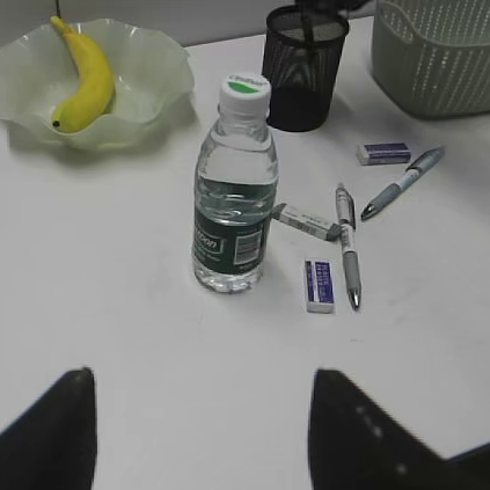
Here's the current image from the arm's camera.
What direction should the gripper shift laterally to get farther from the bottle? left
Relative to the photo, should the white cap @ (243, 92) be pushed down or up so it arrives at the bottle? down
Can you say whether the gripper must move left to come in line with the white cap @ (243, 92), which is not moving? no
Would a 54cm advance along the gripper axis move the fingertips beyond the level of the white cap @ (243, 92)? yes
